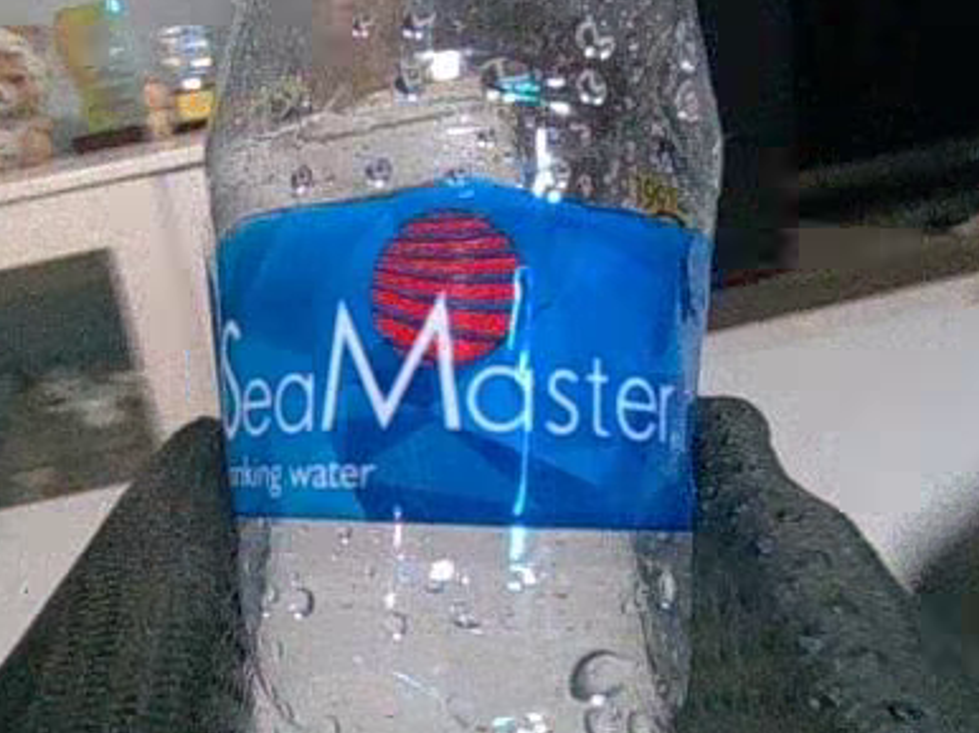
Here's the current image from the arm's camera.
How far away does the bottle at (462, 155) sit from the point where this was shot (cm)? 8.1 cm
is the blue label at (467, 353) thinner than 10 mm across Nope
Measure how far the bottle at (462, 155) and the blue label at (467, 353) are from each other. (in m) 0.016 m
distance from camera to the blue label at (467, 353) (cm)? 7.7 cm
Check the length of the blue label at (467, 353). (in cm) 4.1 cm
